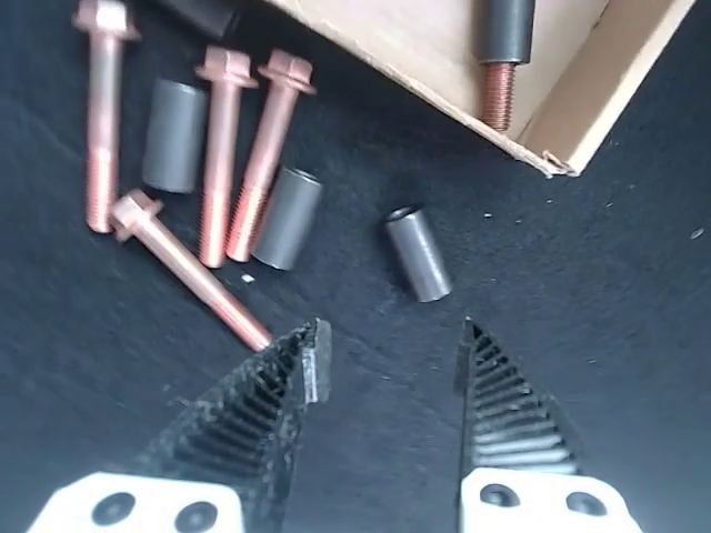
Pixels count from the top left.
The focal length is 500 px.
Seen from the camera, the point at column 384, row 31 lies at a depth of 0.185 m.
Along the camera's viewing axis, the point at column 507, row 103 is 0.187 m out.
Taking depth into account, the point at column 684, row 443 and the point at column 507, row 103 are 0.188 m apart.
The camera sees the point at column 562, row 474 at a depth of 0.081 m.
